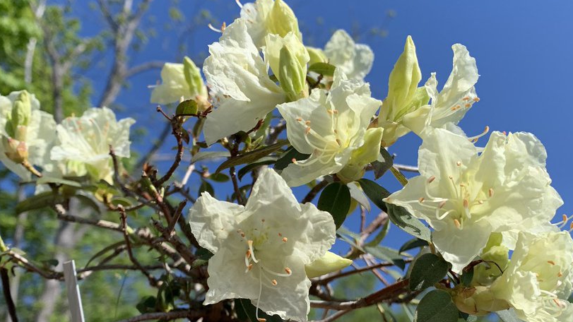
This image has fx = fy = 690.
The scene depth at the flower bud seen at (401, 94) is 0.248 meters.
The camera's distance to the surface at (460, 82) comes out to 0.254 meters.
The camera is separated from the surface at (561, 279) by 0.233 meters.
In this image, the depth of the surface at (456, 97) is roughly 0.255 meters.
